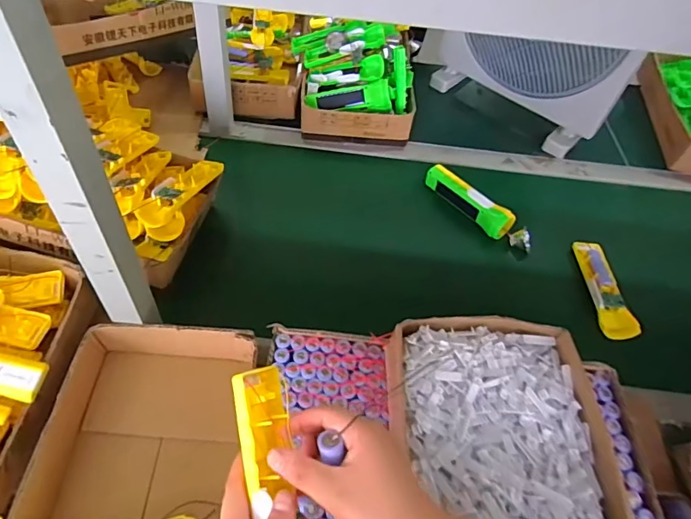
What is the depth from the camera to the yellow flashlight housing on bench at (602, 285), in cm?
74.4
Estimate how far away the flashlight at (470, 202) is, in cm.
83.3
